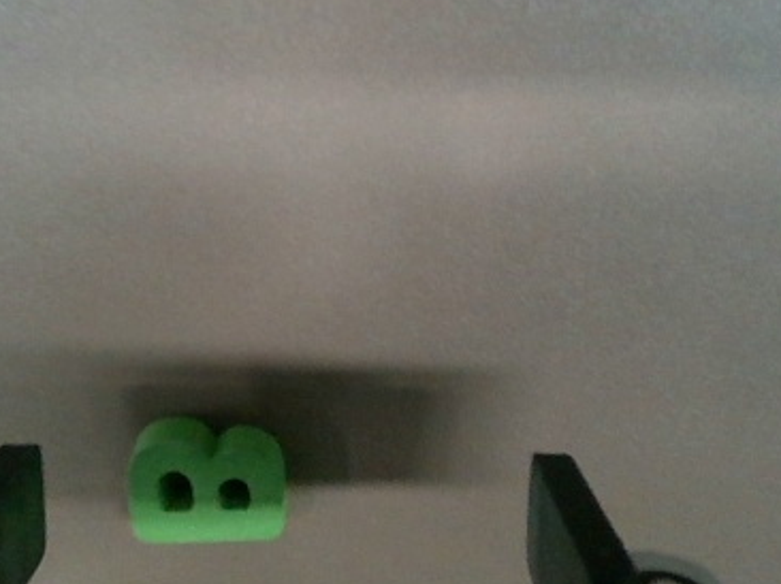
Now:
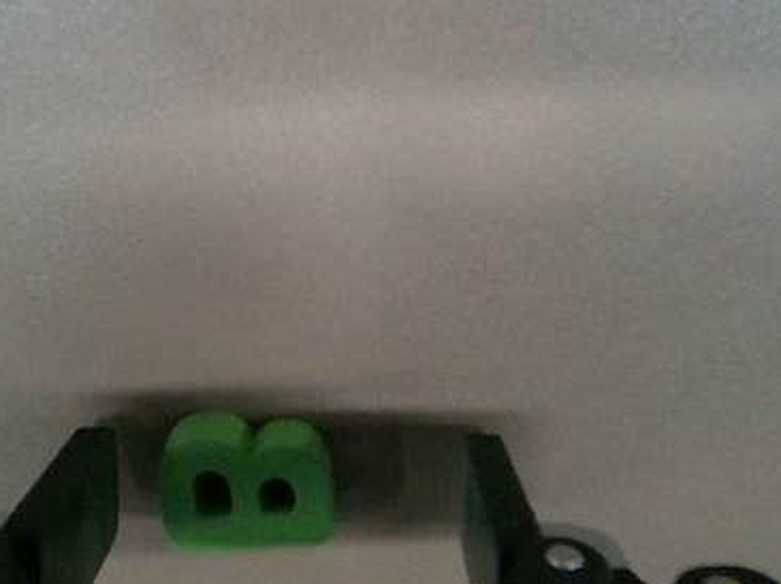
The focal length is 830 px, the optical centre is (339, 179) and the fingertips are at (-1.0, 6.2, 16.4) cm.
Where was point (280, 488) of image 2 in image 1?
[238, 488]
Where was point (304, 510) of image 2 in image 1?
[259, 508]
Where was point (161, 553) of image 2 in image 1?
[125, 541]
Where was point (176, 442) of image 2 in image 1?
[142, 444]
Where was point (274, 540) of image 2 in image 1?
[232, 533]
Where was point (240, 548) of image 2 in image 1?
[200, 540]
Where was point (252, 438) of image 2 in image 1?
[214, 441]
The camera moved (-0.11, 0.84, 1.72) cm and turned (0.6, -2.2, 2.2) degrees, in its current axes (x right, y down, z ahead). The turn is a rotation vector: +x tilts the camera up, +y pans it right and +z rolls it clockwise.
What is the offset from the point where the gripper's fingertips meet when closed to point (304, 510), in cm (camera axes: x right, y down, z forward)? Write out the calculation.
In image 1: (259, 508)
Lens distortion: small
With the camera's turn undone = (259, 508) rotated by (-0.6, 2.2, -2.2) degrees = (304, 519)
Disparity in y = 519 - 510 = 9 px, too small to triangulate
Depth ≈ 14.6 cm
Right of the camera = (x - centre x) · depth / focal length = (304 - 339) · 14.6 / 830 = -0.6 cm
Down from the camera = (y - centre y) · depth / focal length = (510 - 179) · 14.6 / 830 = 5.8 cm
Offset = (right, down, depth) - fingertips = (-0.6, 5.8, 14.6) - (-1.0, 6.2, 16.4) = (0.4, -0.4, -1.8) cm
Between the fingers? yes
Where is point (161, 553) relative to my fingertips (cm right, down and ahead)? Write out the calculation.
In image 1: (125, 541)
Lens distortion: small, but the parallax is too slight for a reliable depth
Depth ≈ 16.2 cm
Right of the camera = (x - centre x) · depth / focal length = (161 - 339) · 16.2 / 830 = -3.5 cm
Down from the camera = (y - centre y) · depth / focal length = (553 - 179) · 16.2 / 830 = 7.3 cm
Offset = (right, down, depth) - fingertips = (-3.5, 7.3, 16.2) - (-1.0, 6.2, 16.4) = (-2.5, 1.1, -0.2) cm
Between the fingers? maybe
